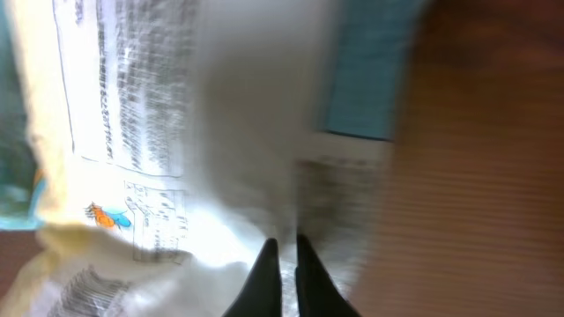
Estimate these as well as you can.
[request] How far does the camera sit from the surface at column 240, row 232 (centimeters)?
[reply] 14.2 cm
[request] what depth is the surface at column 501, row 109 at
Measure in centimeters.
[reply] 12.4 cm
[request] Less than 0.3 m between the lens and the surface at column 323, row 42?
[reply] yes
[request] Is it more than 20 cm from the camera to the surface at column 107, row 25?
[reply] no
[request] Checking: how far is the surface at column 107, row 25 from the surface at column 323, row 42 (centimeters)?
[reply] 8.5 cm
